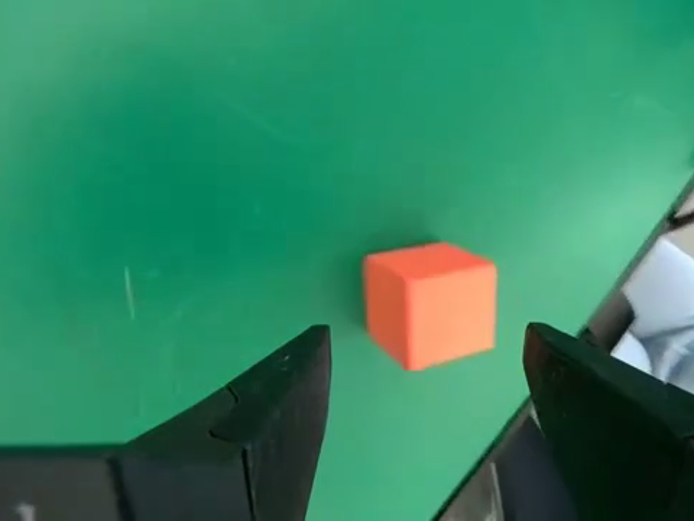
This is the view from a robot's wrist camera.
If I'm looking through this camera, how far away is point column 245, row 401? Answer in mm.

68 mm

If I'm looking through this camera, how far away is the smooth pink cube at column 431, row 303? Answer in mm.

133 mm

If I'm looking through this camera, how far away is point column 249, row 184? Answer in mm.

136 mm

